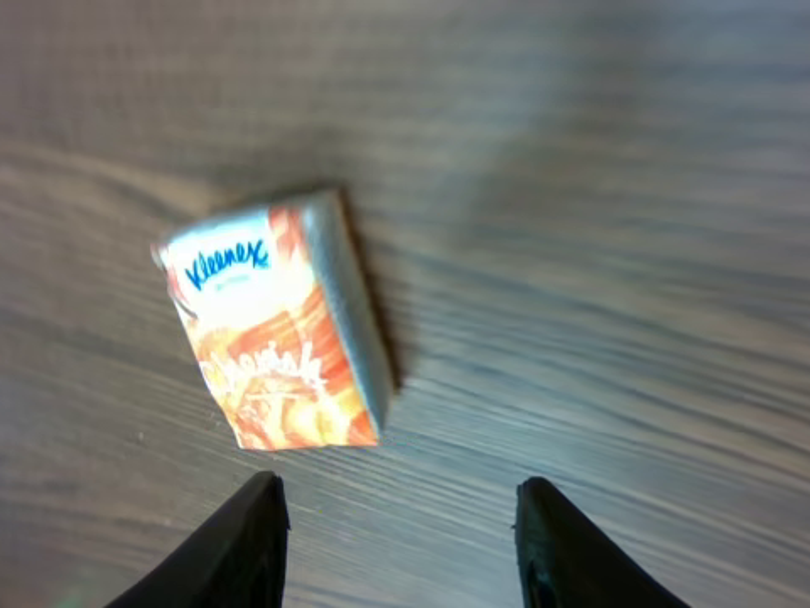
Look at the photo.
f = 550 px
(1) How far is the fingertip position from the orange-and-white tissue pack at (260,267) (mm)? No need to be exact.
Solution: Distance from the claw tips to the orange-and-white tissue pack is estimated at 82mm.
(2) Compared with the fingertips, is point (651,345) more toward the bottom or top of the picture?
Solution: Point (651,345) is closer to the top edge than the fingertips.
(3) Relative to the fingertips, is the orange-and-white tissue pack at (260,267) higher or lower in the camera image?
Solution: The orange-and-white tissue pack at (260,267) is higher in the camera image.
